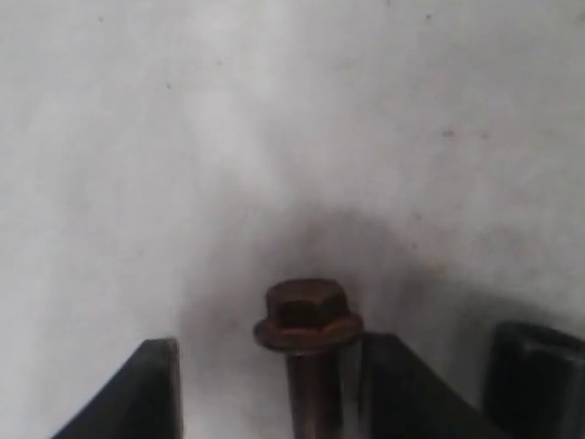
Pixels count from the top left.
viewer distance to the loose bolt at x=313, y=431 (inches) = 4.8
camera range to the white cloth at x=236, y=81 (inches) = 4.9
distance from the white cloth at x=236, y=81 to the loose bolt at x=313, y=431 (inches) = 2.7
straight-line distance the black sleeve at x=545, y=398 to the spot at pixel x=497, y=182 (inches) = 1.5
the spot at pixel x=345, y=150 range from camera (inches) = 4.9
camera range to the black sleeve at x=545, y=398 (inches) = 4.3
